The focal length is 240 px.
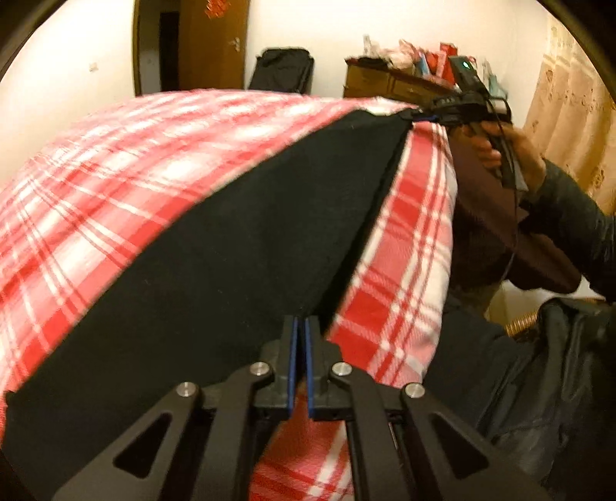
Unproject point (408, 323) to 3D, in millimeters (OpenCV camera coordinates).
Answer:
(85, 48, 168)

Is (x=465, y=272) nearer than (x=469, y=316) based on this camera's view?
No

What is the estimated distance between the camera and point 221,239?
0.558 feet

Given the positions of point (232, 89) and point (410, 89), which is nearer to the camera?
point (410, 89)

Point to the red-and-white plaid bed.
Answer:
[96, 162]

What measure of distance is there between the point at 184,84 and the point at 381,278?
128.31 inches

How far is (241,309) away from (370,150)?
0.26 meters

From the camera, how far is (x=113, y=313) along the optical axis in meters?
0.11

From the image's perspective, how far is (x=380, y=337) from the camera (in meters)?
0.16

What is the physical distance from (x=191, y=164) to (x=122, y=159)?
173 mm

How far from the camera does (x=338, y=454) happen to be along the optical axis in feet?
0.34

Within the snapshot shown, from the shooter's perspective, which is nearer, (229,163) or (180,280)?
(180,280)

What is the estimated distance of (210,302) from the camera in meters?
0.14

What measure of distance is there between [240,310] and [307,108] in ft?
1.62

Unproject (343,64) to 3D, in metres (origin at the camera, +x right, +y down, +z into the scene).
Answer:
(0.375, -1.753, 1.516)

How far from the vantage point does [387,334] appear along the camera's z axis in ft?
0.52

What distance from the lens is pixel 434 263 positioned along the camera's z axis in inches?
7.84

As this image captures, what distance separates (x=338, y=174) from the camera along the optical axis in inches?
9.36
